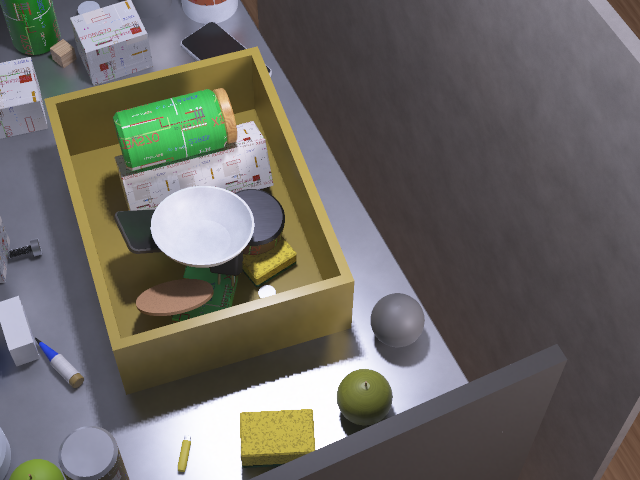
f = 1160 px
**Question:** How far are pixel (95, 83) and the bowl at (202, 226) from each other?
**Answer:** 0.36 m

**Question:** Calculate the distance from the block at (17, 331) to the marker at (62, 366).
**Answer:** 0.07 m

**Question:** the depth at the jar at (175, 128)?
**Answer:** 1.49 m

